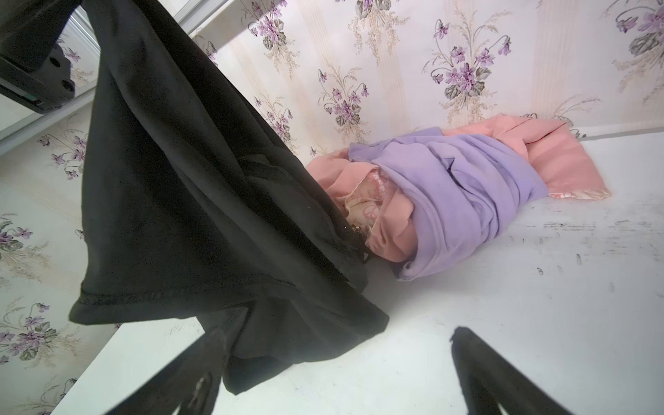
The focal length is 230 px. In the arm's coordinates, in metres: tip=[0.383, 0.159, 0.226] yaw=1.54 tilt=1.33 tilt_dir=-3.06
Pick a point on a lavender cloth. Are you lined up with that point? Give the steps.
Lavender cloth: at (467, 180)
Spot straight below the gripper: below the picture
Error right in the picture: about 0.121 m
Error up in the picture: about 0.201 m
Picture right, in the arm's axes = (cos(yaw), sin(yaw)) = (cos(1.54), sin(1.54)) = (0.031, 1.000)
Picture up, in the arm's axes = (-sin(yaw), cos(yaw)) = (-1.000, 0.031)
Move = error right * picture right + error up * picture up = 0.121 * (0.031, 1.000) + 0.201 * (-1.000, 0.031) = (-0.197, 0.127) m
Target = tip + move = (0.383, 0.159) + (-0.197, 0.127) = (0.186, 0.286) m
Length of the move = sqrt((-0.197)^2 + 0.127^2) = 0.234 m
Lined up (within 0.02 m)? 0.234 >= 0.02, so no
